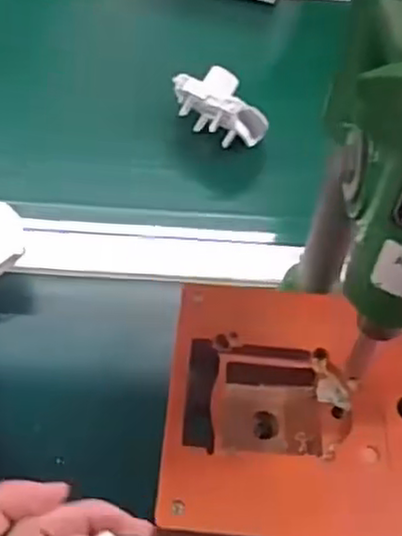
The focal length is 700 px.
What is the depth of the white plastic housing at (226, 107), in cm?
60.7
